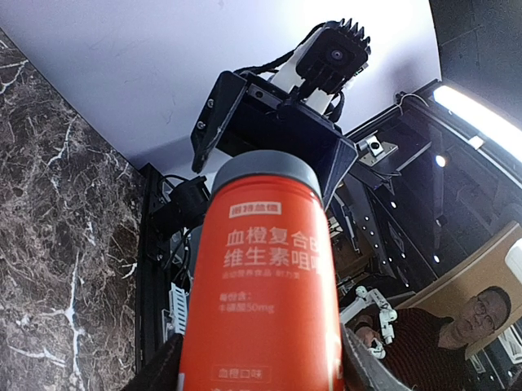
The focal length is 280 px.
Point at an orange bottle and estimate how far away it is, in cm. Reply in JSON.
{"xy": [263, 326], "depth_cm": 6.6}
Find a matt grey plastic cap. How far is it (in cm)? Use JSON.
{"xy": [276, 163], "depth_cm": 11.1}
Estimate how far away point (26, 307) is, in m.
0.224
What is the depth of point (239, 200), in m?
0.098
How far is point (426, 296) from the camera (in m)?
2.037
